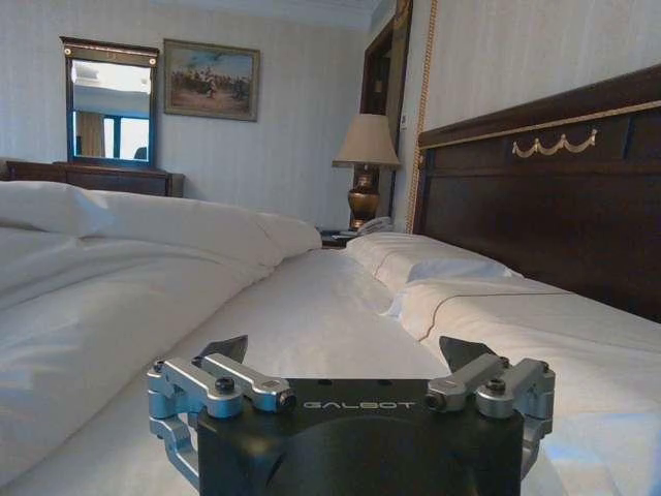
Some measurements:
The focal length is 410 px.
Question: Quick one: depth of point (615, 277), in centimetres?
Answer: Around 93.9 cm.

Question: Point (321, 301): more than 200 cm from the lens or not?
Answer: No.

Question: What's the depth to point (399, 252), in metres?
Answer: Around 1.390 m.

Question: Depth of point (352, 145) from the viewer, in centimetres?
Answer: Around 241.5 cm.

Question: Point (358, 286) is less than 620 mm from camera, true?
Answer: No.

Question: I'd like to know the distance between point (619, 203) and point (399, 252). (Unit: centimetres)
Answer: Around 64.0 cm.

